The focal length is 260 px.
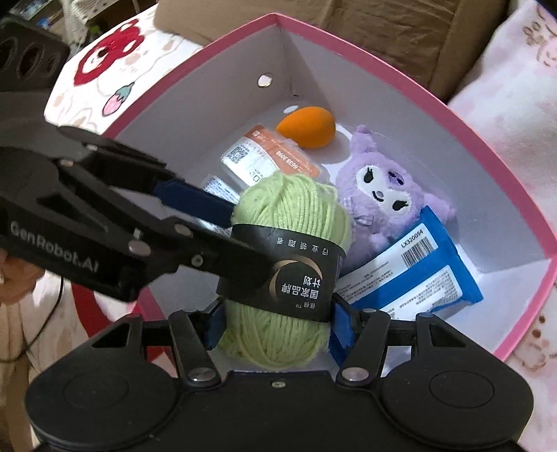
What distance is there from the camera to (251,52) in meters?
0.193

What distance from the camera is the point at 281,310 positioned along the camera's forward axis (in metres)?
0.108

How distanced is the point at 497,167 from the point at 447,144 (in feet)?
0.125

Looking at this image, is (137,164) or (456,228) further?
(456,228)

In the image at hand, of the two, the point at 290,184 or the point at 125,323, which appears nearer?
the point at 125,323

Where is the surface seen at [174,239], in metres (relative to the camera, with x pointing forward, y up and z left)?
(0.089, 0.001, 0.038)

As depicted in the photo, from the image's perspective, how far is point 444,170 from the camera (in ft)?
0.496

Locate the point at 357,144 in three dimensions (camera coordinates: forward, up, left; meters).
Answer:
(0.204, 0.082, -0.065)

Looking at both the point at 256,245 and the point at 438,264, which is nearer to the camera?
the point at 256,245

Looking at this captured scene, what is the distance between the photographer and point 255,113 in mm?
260

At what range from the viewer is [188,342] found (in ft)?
0.230

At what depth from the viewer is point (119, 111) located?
0.338m

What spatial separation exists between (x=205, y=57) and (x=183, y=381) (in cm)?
22.8

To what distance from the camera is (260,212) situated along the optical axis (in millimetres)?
121

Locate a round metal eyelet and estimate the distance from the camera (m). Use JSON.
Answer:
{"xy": [265, 80], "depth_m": 0.232}

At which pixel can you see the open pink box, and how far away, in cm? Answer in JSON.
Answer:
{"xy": [383, 98], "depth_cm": 15.9}

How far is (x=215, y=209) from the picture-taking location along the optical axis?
15.3 cm

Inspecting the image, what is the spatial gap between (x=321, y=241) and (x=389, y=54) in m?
0.165

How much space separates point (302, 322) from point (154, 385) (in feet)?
0.240
